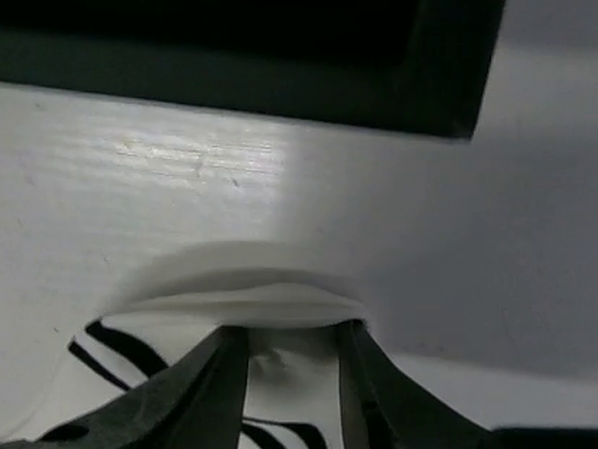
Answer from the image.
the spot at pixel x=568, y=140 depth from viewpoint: 117 millimeters
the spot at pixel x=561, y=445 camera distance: 33 millimeters
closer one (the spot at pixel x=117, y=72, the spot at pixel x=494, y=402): The spot at pixel x=117, y=72
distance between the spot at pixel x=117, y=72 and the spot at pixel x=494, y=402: 130 millimeters
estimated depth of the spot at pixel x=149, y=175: 141 millimeters
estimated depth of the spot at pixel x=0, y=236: 159 millimeters
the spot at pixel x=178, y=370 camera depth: 105 millimeters
